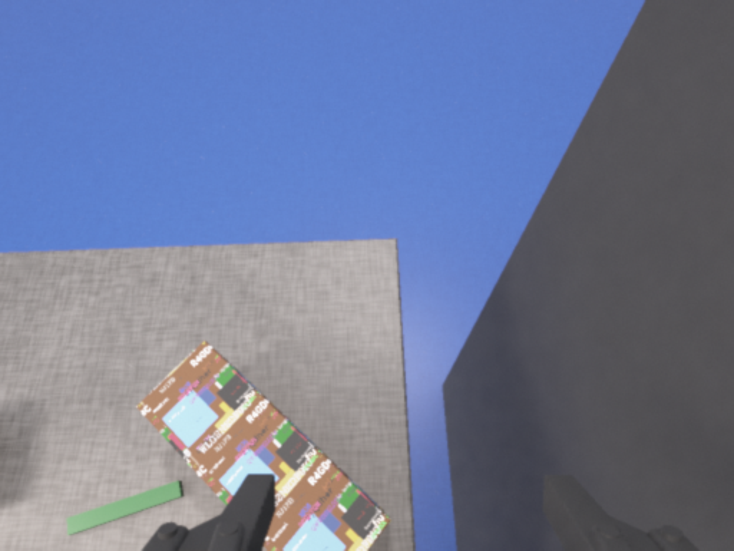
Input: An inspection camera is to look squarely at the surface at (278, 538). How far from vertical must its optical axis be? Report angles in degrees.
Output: 0
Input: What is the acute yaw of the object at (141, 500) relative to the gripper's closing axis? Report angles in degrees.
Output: 18
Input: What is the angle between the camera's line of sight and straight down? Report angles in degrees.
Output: 25
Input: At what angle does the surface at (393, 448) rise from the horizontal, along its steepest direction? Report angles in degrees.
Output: 0
